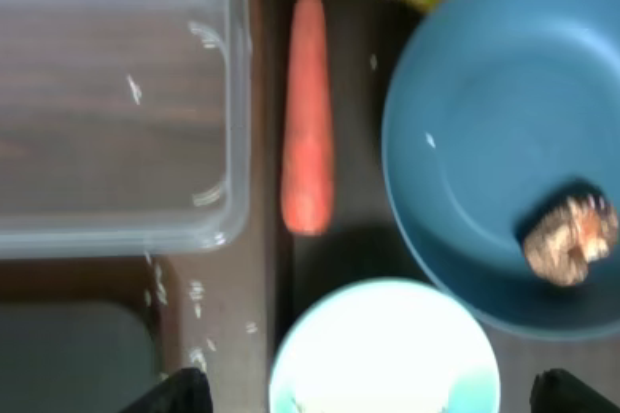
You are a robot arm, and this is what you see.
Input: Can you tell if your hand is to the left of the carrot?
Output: No.
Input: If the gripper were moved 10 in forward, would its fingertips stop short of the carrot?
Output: No.
